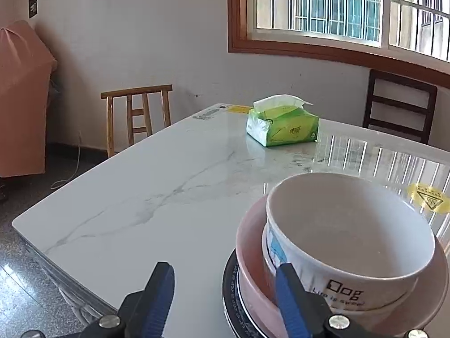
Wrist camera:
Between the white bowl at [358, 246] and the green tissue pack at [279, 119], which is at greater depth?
The green tissue pack, I'd say.
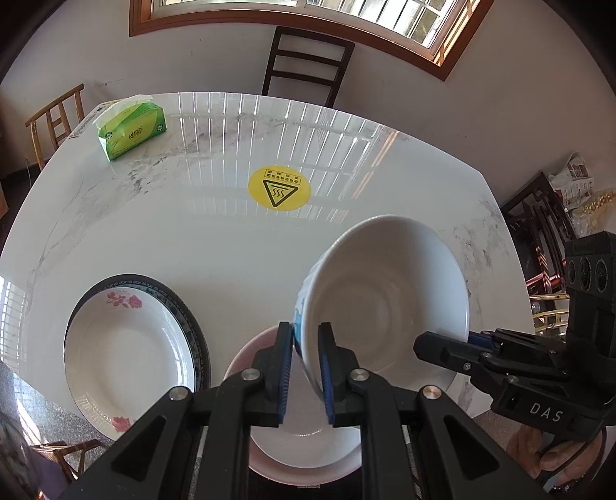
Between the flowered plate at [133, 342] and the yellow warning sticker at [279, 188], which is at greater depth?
The yellow warning sticker, I'd say.
